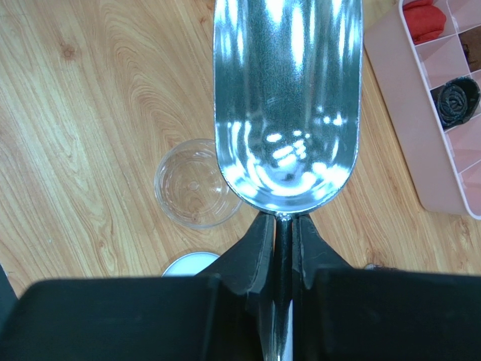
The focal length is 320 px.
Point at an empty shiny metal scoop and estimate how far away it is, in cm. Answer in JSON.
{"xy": [288, 98], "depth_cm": 11.1}
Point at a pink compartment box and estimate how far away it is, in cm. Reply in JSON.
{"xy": [446, 188], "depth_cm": 43.0}
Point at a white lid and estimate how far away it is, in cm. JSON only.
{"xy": [190, 263], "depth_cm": 33.7}
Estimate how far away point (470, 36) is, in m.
0.456
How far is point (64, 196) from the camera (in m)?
0.298
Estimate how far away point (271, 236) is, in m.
0.107
